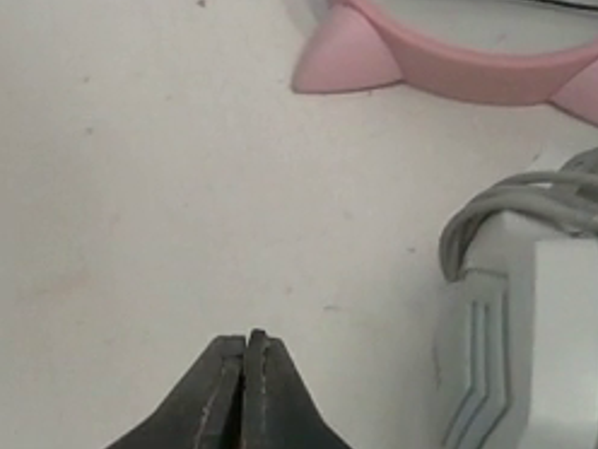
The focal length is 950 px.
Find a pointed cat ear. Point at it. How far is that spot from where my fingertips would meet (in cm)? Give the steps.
Where the fingertips would meet: pixel (245, 360), depth ≈ 14.9 cm
Pointed cat ear: pixel (346, 59), depth ≈ 44.2 cm
Forward = object depth - fingertip depth = 44.2 - 14.9 = 29.3 cm
Right of the fingertips ≈ 3.5 cm
Down from the fingertips ≈ -10.8 cm
Straight-line distance = √(forward² + right² + down²) = √(29.3² + 3.5² + (-10.8)²) = 31.4 cm
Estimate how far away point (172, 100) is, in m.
0.444
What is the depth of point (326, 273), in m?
0.384
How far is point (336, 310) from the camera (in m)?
0.373
